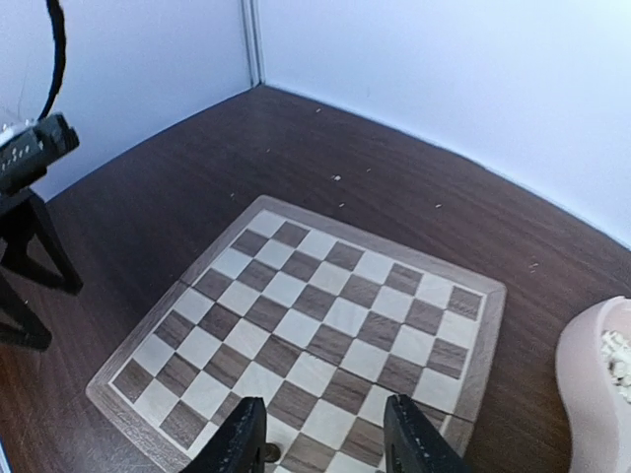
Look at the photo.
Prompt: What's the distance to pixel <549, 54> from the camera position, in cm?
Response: Roughly 33.0 cm.

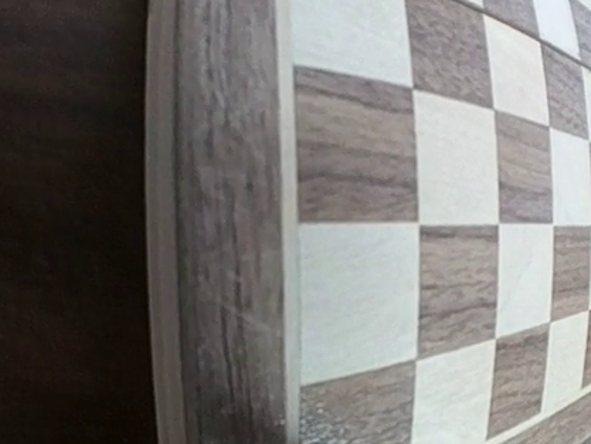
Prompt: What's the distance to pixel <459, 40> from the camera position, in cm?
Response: Roughly 11.5 cm.

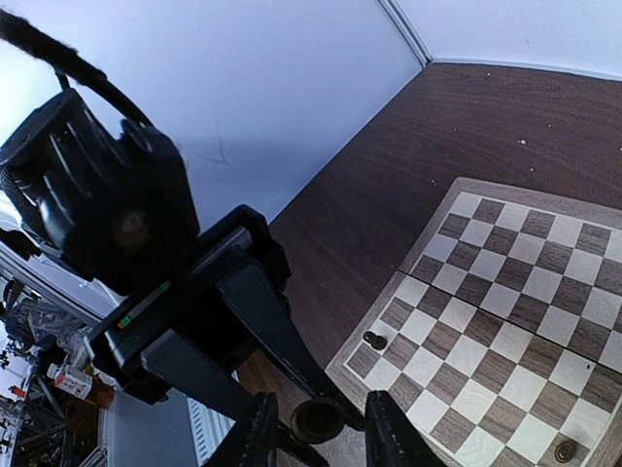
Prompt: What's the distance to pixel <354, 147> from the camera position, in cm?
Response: Roughly 64.9 cm.

